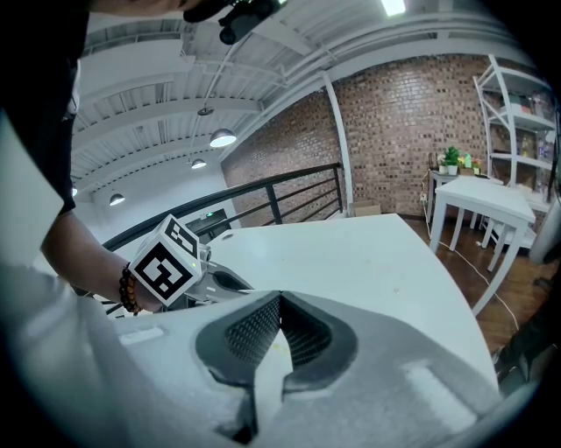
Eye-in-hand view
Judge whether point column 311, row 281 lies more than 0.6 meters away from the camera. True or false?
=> False
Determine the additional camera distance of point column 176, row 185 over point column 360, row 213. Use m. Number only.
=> 2.49
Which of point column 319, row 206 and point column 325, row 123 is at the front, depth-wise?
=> point column 325, row 123
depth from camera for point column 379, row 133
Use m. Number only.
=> 1.42
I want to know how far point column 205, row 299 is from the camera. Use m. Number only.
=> 0.15
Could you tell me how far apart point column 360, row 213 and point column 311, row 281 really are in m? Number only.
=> 1.88
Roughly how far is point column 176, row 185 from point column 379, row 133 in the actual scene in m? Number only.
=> 6.15
